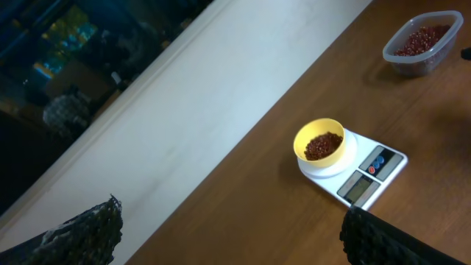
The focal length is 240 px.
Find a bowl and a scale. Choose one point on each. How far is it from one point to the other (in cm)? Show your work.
Bowl: at (319, 126), depth: about 58.6 cm
Scale: at (355, 179), depth: about 49.9 cm
Offset in the image plane: about 12.4 cm
Depth offset = 58.6 - 49.9 = 8.7 cm
Distance = sqrt(offset in the image plane^2 + depth offset^2) = sqrt(12.4^2 + 8.7^2) = 15.1 cm
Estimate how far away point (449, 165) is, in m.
0.433
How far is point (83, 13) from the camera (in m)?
0.668
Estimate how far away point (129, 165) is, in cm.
72.7
